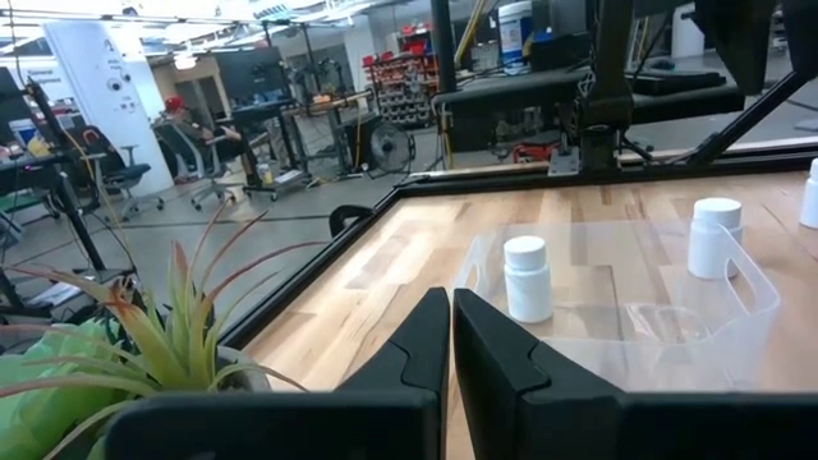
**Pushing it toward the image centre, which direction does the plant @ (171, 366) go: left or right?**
right

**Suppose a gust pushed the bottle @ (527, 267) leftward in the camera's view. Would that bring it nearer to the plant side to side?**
yes

